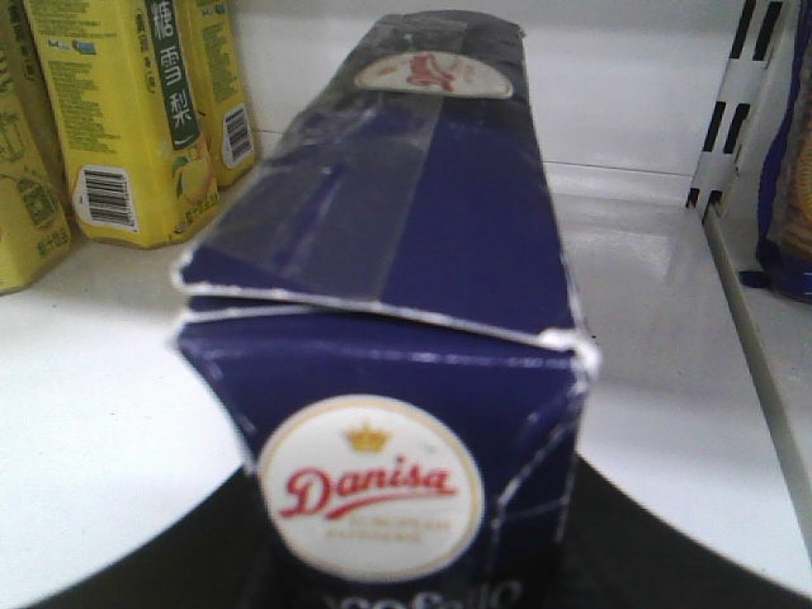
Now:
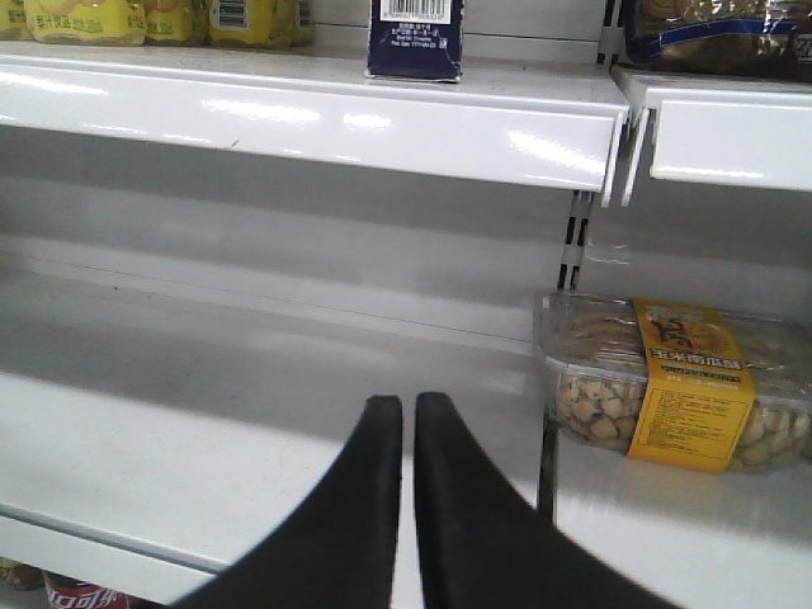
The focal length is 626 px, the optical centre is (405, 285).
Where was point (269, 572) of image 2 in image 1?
on the gripper
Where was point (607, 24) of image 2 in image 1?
[707, 154]
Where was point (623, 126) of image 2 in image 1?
out of view
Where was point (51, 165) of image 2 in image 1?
out of view
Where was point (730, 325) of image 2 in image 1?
out of view
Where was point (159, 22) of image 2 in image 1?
out of view
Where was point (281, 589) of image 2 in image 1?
on the gripper
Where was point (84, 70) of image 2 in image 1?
out of view
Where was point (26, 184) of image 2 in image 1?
out of view
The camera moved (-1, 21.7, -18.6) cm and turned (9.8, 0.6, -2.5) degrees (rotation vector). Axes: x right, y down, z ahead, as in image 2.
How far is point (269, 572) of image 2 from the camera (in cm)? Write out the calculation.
In image 1: it moves with the camera, so can't triangulate
Depth ≈ 6.4 cm
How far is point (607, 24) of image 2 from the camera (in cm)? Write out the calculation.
In image 1: (707, 154)
Lens distortion: small
With the camera's turn undone = (707, 154) rotated by (-9.8, -0.6, 2.5) degrees = (696, 276)
Disparity in y = 276 - 24 = 252 px
Pixels from centre = 276 - 285 = -9 px
Depth = (focal length * move down - pixels from centre * move ahead) / disparity = (626 * 21.7 - (-9) * (-18.6)) / 252 = (13584.2 - 167.4) / 252 = 13416.8 / 252 = 53.2 cm
